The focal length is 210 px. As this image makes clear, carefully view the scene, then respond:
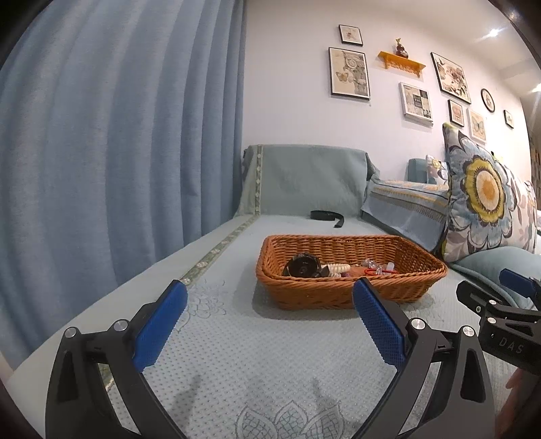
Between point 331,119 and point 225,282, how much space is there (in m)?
1.381

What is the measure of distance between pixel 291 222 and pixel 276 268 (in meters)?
0.626

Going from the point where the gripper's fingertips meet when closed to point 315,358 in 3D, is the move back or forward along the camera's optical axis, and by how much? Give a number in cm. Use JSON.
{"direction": "forward", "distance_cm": 4.9}

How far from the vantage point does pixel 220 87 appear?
0.837 meters

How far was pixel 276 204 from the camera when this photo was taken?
4.055 feet

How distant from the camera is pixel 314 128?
1.335 meters

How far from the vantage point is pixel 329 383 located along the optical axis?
145mm

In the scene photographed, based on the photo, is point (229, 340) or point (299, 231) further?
point (299, 231)

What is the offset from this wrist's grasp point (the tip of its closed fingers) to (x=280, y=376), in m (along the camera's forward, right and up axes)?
(0.027, 0.010, -0.109)

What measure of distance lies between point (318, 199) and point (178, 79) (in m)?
0.976

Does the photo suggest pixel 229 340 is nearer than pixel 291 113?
Yes

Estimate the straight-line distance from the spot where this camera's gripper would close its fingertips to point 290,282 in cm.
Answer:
10.6

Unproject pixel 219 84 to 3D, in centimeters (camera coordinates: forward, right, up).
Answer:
(82.9, -24.6, 67.9)

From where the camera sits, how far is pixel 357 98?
1.246 m

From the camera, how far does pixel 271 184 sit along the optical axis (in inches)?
49.24

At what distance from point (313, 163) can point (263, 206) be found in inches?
16.11

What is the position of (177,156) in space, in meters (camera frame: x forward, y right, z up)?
(0.632, -0.317, 0.228)

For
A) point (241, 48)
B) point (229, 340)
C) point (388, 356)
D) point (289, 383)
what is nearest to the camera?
point (388, 356)

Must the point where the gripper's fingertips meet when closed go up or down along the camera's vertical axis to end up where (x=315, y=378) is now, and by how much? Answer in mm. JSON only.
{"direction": "down", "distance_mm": 111}

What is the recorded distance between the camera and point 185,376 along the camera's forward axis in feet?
0.480

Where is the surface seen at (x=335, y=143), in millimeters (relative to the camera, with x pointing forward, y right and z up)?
(1338, 458, 568)

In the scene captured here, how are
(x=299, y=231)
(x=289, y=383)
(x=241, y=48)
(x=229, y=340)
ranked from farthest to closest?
(x=241, y=48) > (x=299, y=231) > (x=229, y=340) > (x=289, y=383)

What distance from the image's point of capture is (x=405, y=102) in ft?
3.838

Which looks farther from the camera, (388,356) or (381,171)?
(381,171)

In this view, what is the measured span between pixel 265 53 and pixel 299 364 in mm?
1831

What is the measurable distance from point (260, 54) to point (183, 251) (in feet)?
5.203

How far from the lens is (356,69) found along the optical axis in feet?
3.848
